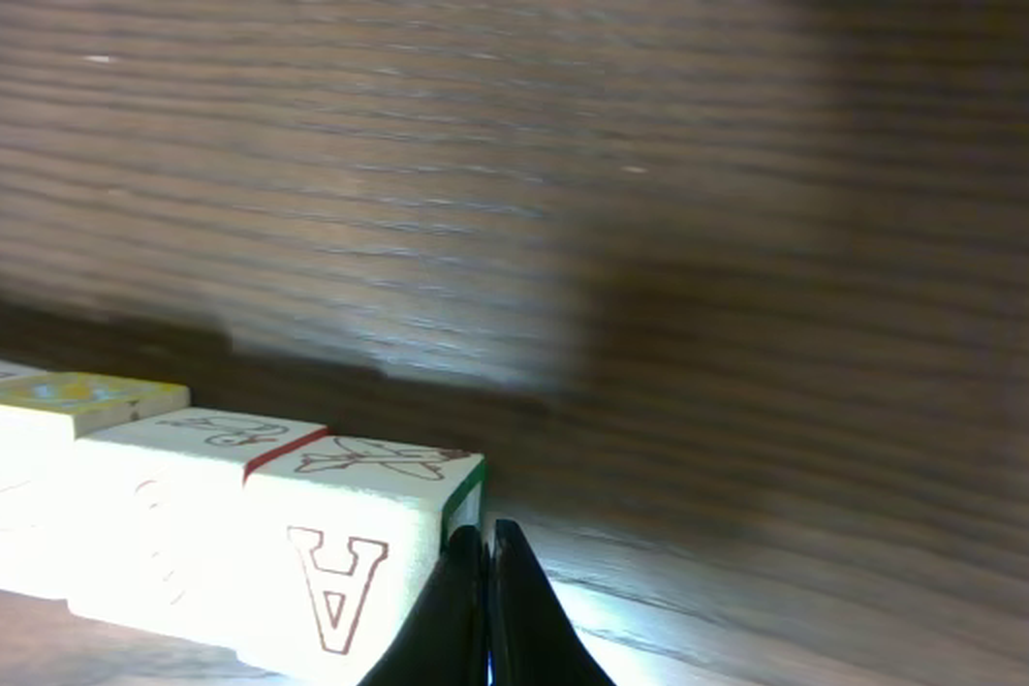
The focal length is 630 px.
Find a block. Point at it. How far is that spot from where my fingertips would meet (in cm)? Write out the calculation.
Where the fingertips would meet: pixel (473, 577), depth ≈ 9.5 cm
Block: pixel (0, 429), depth ≈ 10.0 cm
Ahead = object depth − fingertip depth = 10.0 − 9.5 = 0.5 cm
Right of the fingertips ≈ -7.6 cm
Down from the fingertips ≈ -2.2 cm
Straight-line distance = √(ahead² + right² + down²) = √(0.5² + (-7.6)² + (-2.2)²) = 7.9 cm
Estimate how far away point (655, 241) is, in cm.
10.4
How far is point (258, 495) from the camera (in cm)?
8.9
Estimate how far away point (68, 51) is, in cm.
12.6
